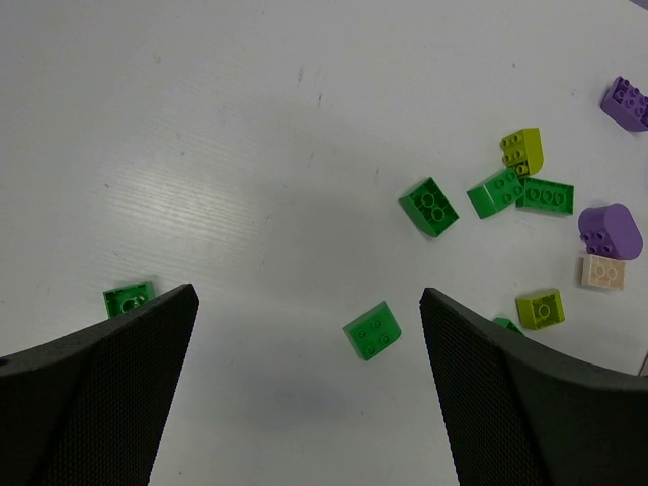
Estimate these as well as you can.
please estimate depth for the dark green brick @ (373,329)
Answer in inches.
Close to 13.6 inches.
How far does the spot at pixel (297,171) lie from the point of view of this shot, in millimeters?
The spot at pixel (297,171) sits about 354 millimeters away.
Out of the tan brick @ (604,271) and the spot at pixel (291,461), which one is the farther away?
The tan brick @ (604,271) is the farther one.
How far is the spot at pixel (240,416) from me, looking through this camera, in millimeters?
Maybe 331 millimeters.
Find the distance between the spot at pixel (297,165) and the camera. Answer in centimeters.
Close to 35.5 centimeters.
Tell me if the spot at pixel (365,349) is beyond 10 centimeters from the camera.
yes
